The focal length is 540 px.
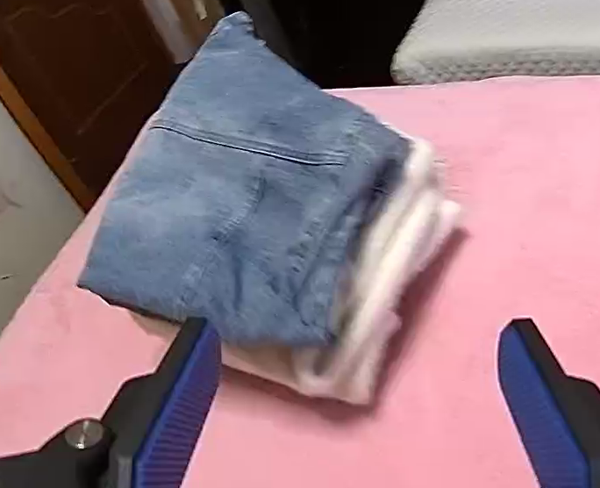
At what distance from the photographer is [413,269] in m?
0.486

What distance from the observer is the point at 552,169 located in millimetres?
575

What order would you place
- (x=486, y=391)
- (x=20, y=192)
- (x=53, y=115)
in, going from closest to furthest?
(x=486, y=391) < (x=20, y=192) < (x=53, y=115)

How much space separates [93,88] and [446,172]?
2.104 meters

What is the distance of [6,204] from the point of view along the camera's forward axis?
4.858 ft

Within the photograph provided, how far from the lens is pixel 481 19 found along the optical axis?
3.256 feet

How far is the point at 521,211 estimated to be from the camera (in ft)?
1.848

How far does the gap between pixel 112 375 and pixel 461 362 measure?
0.449 meters

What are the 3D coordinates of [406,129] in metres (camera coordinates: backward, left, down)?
(-0.740, -0.151, -0.162)

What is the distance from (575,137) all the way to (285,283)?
43.1cm

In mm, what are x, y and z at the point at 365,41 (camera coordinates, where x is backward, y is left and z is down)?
(-1657, -207, -660)

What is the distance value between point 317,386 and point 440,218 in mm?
201

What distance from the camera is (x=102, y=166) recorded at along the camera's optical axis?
238.0cm

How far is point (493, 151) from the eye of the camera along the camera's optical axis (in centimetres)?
64.1

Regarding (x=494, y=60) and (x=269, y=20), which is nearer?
(x=494, y=60)

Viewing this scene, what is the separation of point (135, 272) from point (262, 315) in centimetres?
12.8

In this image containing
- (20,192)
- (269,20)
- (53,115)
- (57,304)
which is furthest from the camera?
(53,115)

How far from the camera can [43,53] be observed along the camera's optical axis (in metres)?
2.043

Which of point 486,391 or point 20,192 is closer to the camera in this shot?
point 486,391

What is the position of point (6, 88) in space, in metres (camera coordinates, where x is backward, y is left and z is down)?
(-1.421, 0.915, -0.445)

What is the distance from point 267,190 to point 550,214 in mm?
318

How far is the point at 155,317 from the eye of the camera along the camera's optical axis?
0.471 metres

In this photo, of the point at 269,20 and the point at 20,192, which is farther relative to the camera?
the point at 269,20
